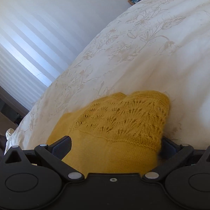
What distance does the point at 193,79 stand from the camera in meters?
0.12

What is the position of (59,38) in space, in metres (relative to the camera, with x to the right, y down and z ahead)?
(-0.482, -0.698, 1.190)

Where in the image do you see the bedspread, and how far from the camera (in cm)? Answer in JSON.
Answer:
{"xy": [182, 62], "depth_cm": 15.0}

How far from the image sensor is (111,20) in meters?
1.25

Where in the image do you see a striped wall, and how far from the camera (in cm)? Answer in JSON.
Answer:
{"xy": [16, 45], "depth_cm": 106.6}

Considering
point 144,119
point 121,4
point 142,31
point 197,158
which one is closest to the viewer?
point 197,158

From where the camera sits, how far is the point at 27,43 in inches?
43.51

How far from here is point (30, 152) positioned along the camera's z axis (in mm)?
78

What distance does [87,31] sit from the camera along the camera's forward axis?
1.24 meters

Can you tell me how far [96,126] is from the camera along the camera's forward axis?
0.15 metres

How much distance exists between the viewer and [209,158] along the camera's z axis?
0.06 m

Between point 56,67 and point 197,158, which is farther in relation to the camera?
point 56,67

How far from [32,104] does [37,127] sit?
1498 millimetres

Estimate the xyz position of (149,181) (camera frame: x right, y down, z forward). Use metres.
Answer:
(0.020, 0.036, 0.051)

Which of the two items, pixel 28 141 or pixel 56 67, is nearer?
pixel 28 141

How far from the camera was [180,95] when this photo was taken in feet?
0.42

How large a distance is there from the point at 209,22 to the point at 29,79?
5.297 feet

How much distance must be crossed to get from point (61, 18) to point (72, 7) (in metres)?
0.18

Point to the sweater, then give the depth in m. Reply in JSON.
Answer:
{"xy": [121, 118], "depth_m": 0.127}

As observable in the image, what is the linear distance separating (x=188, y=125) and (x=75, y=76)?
443 mm
